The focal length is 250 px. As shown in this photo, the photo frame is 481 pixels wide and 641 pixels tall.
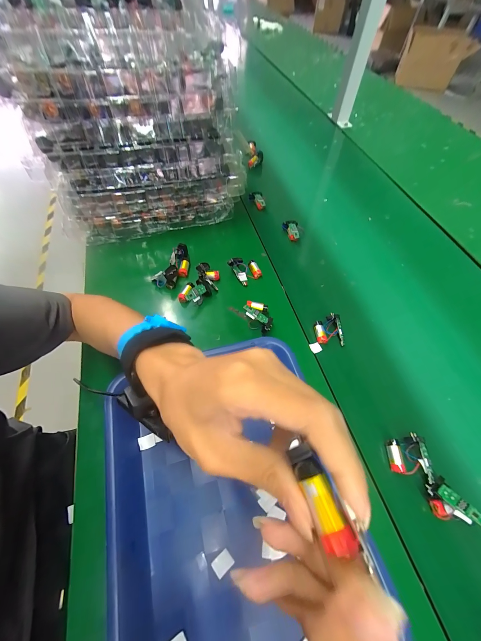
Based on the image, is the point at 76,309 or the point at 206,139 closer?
the point at 76,309

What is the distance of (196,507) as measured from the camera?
28.8 centimetres

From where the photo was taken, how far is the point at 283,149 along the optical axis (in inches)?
36.50

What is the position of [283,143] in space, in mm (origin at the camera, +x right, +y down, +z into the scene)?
(154, -633, 905)

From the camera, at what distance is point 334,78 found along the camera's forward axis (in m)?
1.069

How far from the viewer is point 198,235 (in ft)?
1.751

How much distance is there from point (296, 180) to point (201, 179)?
75.7cm

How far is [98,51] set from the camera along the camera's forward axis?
0.313m

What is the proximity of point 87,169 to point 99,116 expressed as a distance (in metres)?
0.078

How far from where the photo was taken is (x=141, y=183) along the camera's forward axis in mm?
429

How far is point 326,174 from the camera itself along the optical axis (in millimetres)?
926

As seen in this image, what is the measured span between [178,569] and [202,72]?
590mm

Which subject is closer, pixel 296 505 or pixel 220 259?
pixel 296 505

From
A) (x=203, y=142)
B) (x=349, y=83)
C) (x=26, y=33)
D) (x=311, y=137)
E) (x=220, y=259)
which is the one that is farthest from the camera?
(x=311, y=137)

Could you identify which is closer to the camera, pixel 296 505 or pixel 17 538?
pixel 296 505

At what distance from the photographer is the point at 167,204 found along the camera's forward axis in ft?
1.538

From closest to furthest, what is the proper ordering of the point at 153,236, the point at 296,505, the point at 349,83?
the point at 296,505
the point at 153,236
the point at 349,83

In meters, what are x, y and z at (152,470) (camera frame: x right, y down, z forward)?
(-0.106, 0.180, 0.304)

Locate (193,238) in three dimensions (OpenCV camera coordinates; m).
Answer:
(-0.100, -0.174, 0.538)

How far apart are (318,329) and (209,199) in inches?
12.82

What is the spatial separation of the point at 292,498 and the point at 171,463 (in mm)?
236

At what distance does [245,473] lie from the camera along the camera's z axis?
0.435 feet

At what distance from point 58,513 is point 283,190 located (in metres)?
1.207
